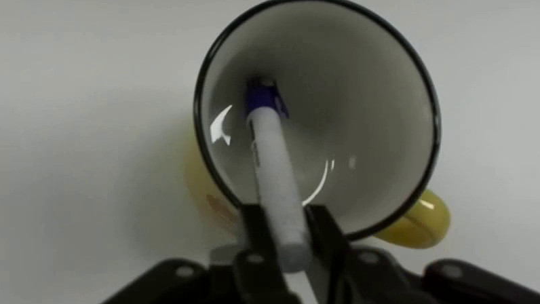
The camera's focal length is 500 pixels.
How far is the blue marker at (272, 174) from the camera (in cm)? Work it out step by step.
Actual size: about 1.3 cm
Edge pixels: (256, 178), (293, 171)
Size in the image = sqrt((293 - 256)^2 + (178 - 171)^2) = 38 px
Distance from the camera = focal length * actual size / size in the image = 500 * 1.3 / 38 = 17.1 cm
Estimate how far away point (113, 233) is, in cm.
24.9
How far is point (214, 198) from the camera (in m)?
0.24
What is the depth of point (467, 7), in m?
0.29
